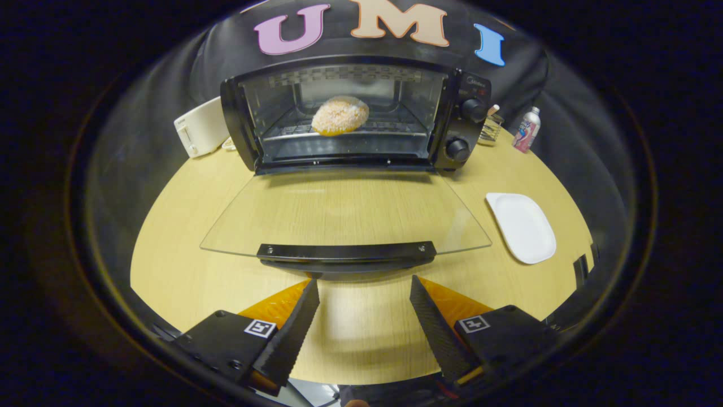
<question>Would you say pixel (240, 163) or pixel (243, 108) is farther from the camera? Format: JSON</question>
<answer>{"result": "pixel (240, 163)"}</answer>
<question>Estimate the camera's range to pixel (428, 86). Give it in cm. Format: JSON</question>
<answer>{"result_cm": 19.3}</answer>
<question>Report the point-to-point distance between pixel (243, 108) and pixel (321, 294). Give it in cm. Format: JSON</question>
<answer>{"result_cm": 26.3}</answer>
<question>Looking at this photo, what's the depth of pixel (426, 189), in cm? Format: JSON</question>
<answer>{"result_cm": 25.7}</answer>
<question>how far past pixel (321, 294) is pixel (289, 203), depth-wise
Give it in cm. Format: JSON</question>
<answer>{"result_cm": 7.5}</answer>
<question>How far does pixel (497, 265) lie from the point of view of this shot, in cm? Format: JSON</question>
<answer>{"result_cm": 17.5}</answer>
<question>I'd like to know the distance between pixel (426, 189) and pixel (289, 203). Give it in cm. Format: JSON</question>
<answer>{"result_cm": 19.3}</answer>
